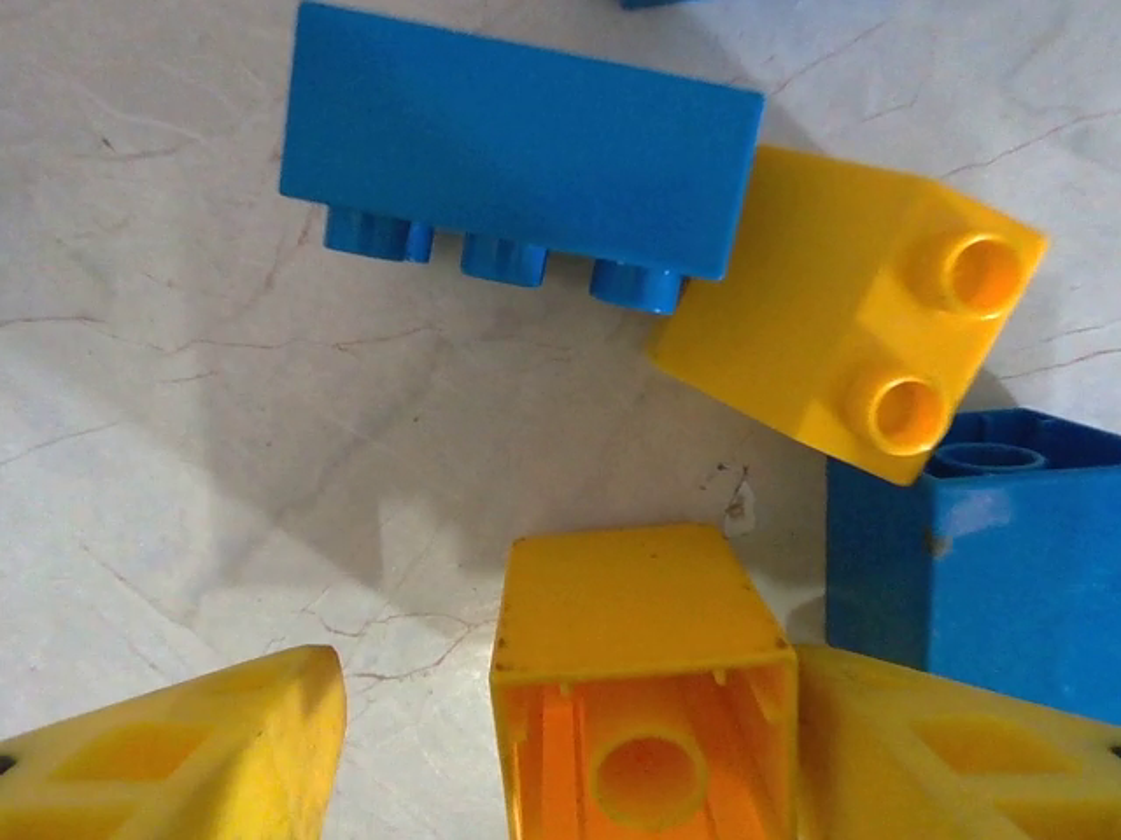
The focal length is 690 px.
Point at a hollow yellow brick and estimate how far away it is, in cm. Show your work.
Position in the image: (640, 665)
Edge pixels: (491, 681), (797, 681)
Span in pixels = 797 - 491 = 306 px
True span ≈ 3.4 cm
Depth = focal length × true span / span in pixels = 690 × 3.4 / 306 = 7.7 cm
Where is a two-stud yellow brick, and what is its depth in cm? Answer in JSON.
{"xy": [841, 307], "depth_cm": 7.7}
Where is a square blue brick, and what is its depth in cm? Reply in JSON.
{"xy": [972, 545], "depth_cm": 7.9}
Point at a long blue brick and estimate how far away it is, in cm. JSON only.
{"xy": [528, 147], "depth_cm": 7.0}
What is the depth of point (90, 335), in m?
0.105
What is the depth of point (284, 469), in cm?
11.0
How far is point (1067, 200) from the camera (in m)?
0.100
